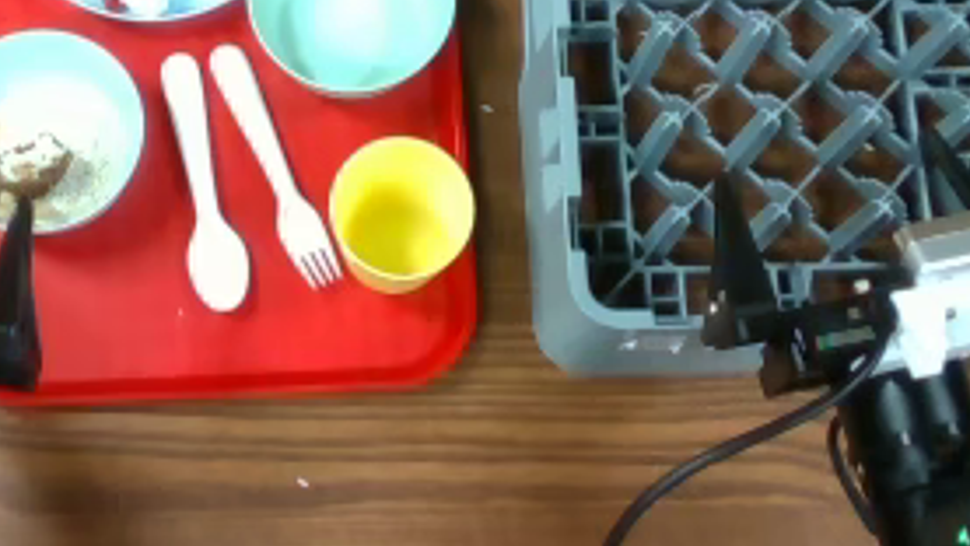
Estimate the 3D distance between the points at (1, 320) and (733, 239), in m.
0.32
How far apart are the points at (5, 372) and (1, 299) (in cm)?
4.1
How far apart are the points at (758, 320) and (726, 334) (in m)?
0.02
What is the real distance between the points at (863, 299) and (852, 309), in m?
0.007
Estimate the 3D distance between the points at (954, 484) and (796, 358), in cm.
8.6
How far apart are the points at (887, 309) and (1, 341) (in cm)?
38.0
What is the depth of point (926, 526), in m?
0.63
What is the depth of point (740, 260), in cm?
70.1
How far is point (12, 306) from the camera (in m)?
0.69
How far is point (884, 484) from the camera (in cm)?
68.7
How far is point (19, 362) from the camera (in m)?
0.70
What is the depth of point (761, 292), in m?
0.69
